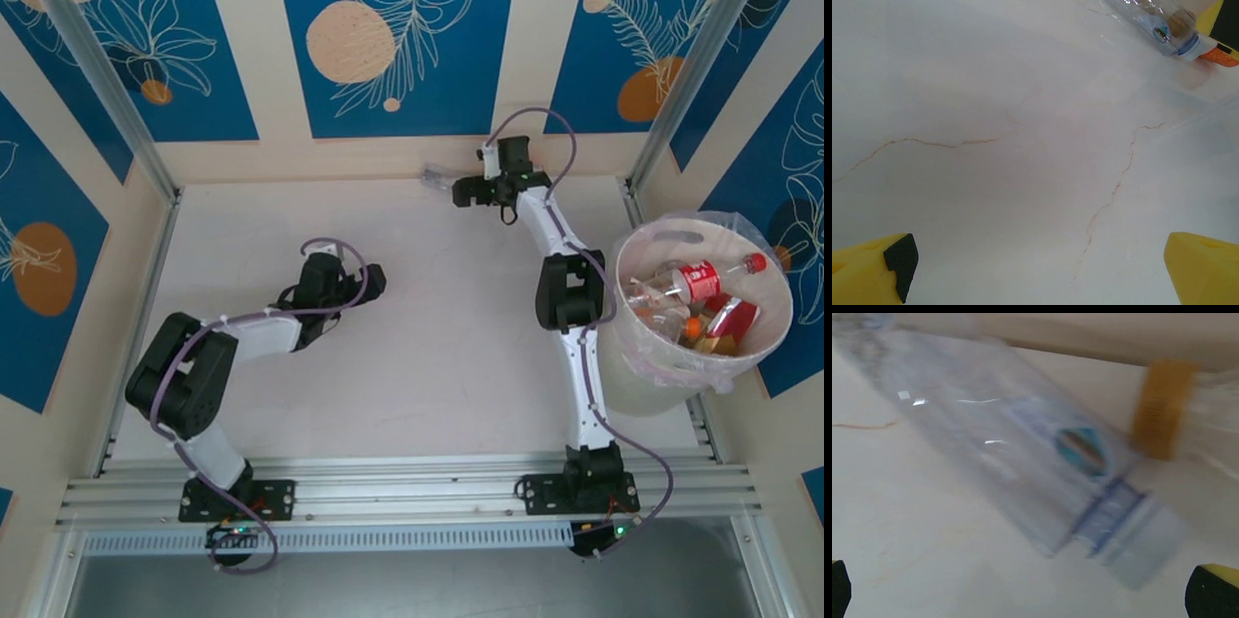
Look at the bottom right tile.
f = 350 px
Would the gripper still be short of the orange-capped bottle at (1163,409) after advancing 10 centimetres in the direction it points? No
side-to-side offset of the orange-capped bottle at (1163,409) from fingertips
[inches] right 2.3
